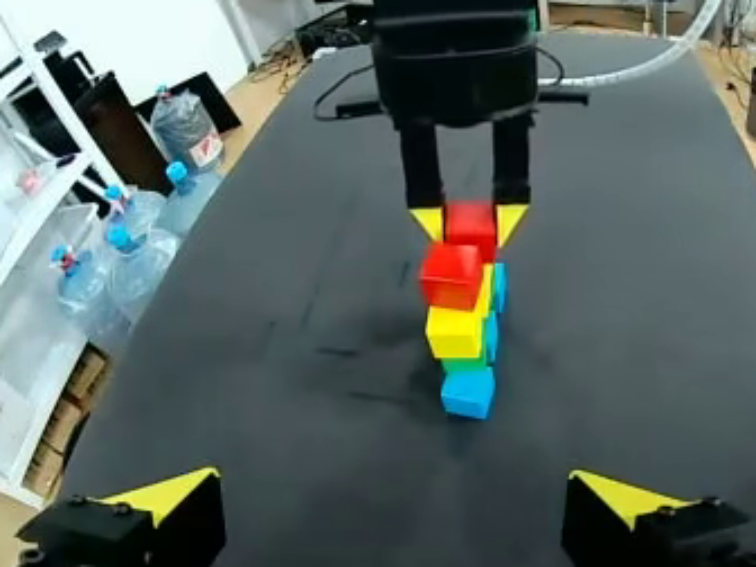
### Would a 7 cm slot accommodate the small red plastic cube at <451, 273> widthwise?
Yes

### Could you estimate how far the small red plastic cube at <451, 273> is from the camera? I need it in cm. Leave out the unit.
27.4

